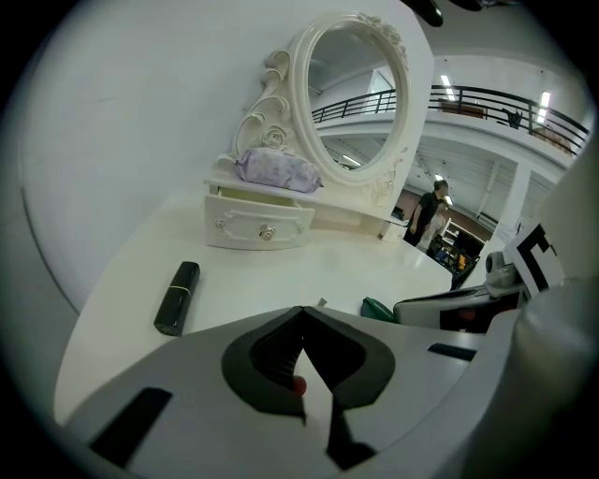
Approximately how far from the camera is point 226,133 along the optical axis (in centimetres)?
26.8

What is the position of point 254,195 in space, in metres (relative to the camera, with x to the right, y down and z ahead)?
(-0.080, -0.074, 0.231)

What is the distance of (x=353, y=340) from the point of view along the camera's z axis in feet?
0.196

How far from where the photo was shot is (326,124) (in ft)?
13.786

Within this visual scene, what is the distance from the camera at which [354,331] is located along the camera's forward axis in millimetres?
67

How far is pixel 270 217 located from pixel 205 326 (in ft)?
0.494

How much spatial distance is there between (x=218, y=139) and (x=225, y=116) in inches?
2.31

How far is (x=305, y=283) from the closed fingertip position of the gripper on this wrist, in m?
0.074

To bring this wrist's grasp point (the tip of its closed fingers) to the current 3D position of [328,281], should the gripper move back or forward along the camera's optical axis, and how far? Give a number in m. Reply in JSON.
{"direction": "forward", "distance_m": 0.094}

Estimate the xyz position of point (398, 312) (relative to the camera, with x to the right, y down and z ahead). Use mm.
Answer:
(117, 89, 139)

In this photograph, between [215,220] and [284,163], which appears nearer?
[215,220]

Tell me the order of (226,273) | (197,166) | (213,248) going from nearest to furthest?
1. (226,273)
2. (213,248)
3. (197,166)

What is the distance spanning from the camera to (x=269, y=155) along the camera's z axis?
213mm

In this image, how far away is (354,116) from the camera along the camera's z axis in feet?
10.678

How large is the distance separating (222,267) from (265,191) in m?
0.136

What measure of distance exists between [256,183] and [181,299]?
20.1 cm

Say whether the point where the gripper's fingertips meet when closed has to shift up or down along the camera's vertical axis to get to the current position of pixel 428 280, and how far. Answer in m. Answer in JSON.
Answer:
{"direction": "down", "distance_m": 0.066}

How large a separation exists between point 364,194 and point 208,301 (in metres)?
0.574

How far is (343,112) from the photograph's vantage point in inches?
141.98

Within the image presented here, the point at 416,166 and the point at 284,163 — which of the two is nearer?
the point at 284,163

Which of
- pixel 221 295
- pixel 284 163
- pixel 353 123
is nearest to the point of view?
pixel 221 295

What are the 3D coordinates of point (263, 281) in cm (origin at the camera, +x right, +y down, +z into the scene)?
(-4.6, 5.2, 16.6)

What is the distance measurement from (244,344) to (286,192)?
0.788ft

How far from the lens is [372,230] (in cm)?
52.8

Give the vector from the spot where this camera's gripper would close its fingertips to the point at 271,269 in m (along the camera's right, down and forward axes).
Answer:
(-0.048, -0.011, 0.080)

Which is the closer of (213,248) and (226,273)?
(226,273)

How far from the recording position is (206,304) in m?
0.114
